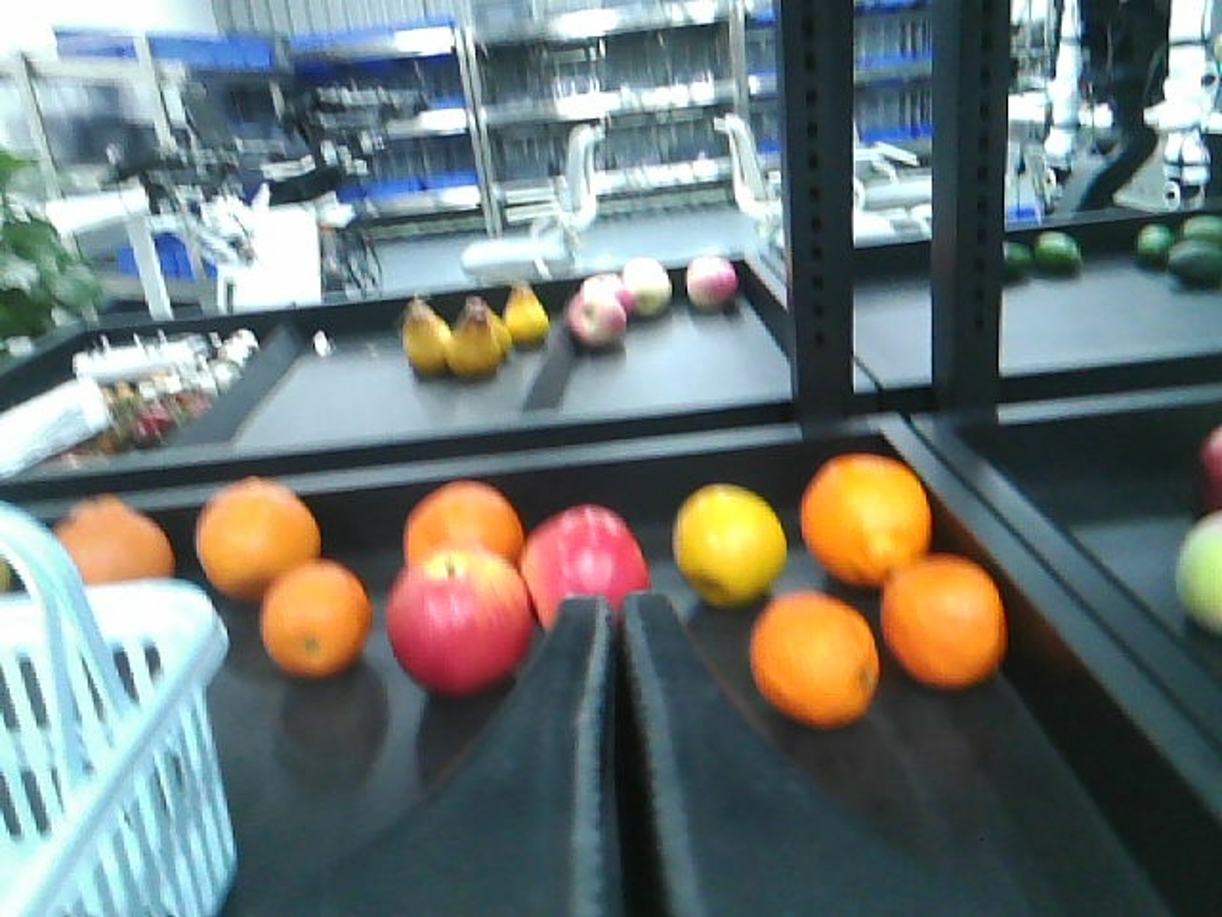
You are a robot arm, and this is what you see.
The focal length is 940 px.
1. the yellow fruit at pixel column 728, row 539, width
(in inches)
Side to side, the width of the yellow fruit at pixel column 728, row 539 is about 3.1 in.
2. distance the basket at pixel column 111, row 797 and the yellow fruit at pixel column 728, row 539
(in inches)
Measured point to point, the basket at pixel column 111, row 797 and the yellow fruit at pixel column 728, row 539 are 16.5 in apart.
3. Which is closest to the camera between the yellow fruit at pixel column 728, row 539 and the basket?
Between the yellow fruit at pixel column 728, row 539 and the basket, the one more in the foreground is the basket.
